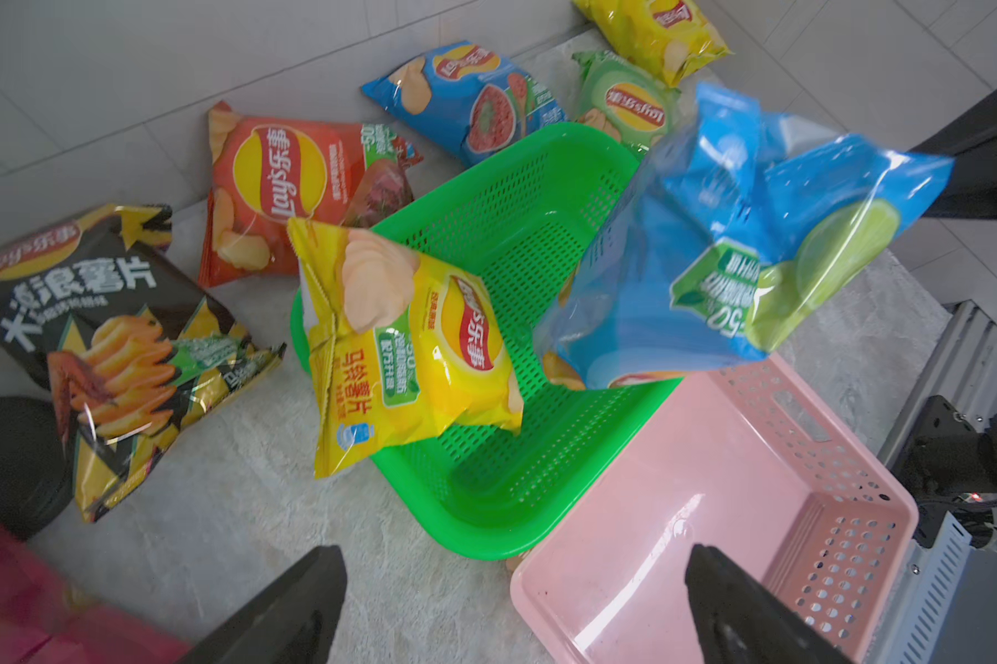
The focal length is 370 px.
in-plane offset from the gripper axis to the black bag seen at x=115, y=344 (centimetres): left: 29, then down: 3
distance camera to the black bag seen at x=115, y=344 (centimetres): 26
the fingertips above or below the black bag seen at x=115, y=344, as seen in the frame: below
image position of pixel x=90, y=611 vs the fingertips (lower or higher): lower
